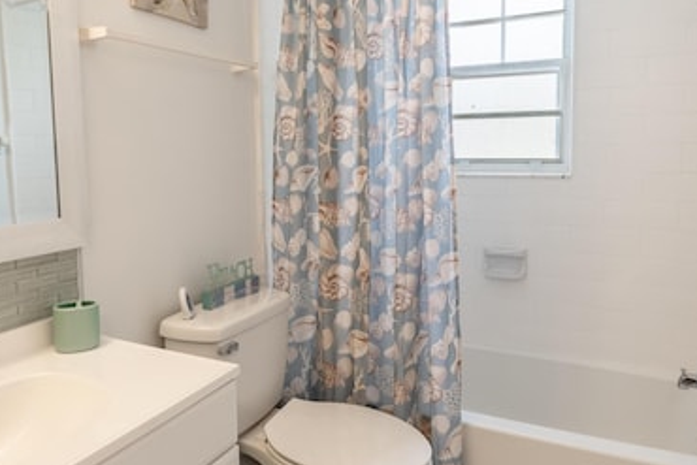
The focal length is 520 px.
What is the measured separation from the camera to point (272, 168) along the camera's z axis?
2.04 metres

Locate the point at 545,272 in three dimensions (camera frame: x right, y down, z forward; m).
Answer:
(0.91, 0.17, 2.50)

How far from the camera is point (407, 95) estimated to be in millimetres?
1747

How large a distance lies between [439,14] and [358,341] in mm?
1180

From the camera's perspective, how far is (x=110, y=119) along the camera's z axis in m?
1.38

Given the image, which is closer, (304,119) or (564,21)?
(304,119)

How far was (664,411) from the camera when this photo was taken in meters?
2.31

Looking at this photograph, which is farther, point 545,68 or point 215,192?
point 545,68

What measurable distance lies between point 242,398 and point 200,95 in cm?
99

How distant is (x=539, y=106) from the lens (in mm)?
2455

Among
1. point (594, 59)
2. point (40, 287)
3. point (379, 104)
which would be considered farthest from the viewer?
point (594, 59)

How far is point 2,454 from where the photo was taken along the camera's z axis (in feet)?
3.44

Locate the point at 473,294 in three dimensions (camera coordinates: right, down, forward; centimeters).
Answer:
(61, 30, 265)

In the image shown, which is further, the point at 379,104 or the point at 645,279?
the point at 645,279

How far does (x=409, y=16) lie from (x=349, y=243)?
0.81 meters

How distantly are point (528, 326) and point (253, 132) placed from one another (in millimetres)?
1583

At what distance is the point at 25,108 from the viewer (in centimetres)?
116

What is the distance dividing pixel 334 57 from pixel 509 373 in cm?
170

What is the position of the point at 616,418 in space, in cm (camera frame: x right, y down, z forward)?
(115, 79, 240)

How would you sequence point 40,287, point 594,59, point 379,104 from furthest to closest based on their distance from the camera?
point 594,59 → point 379,104 → point 40,287

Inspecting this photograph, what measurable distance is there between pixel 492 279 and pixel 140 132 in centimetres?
180

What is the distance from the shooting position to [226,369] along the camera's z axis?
46.5 inches

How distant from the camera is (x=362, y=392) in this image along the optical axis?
77.4 inches
